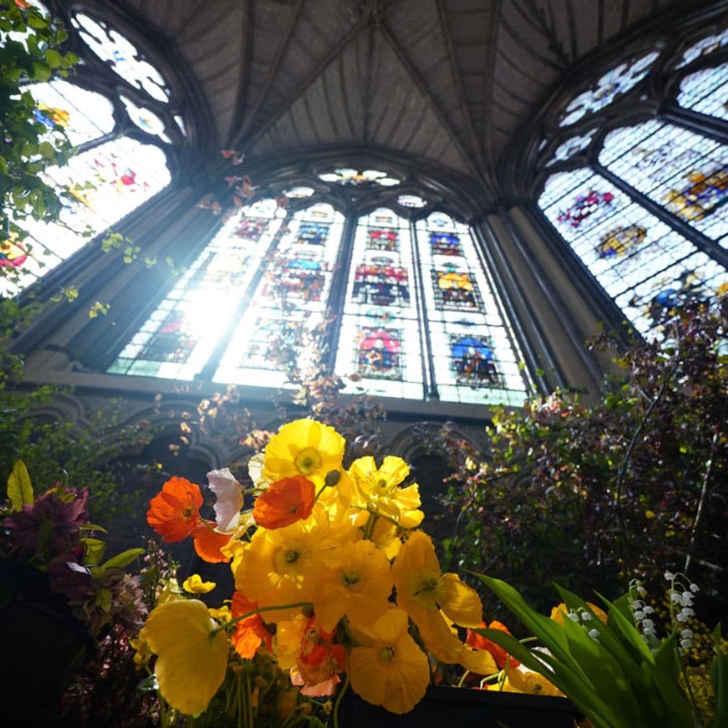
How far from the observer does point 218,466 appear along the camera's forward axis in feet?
12.8

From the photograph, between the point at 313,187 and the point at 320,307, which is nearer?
the point at 320,307

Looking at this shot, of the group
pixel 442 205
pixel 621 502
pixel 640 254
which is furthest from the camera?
pixel 442 205

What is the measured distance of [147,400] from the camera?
4.43 metres

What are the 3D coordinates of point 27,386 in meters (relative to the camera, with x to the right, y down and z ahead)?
(-3.22, 0.22, 4.34)

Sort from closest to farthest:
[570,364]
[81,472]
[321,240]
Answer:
[81,472]
[570,364]
[321,240]

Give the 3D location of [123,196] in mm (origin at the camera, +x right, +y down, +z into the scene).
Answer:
(-3665, -2548, 6879)

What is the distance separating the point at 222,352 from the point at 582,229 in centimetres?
591

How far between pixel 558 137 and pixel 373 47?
4.53 m

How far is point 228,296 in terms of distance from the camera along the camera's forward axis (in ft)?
20.6

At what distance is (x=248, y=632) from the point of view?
0.59 m

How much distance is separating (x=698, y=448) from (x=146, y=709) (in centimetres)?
226

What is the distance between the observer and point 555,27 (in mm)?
9406

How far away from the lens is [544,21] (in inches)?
371

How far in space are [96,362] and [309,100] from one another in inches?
334

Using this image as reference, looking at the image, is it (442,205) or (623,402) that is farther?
(442,205)

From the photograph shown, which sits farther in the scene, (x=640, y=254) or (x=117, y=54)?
(x=117, y=54)

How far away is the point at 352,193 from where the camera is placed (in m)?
9.82

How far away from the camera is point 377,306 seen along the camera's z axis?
6.40 meters

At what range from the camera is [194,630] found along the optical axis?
457 mm

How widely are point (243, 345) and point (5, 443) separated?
134 inches

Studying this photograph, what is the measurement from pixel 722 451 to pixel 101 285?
6.18m

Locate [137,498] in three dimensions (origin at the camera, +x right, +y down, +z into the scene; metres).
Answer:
(-1.68, 1.00, 3.37)
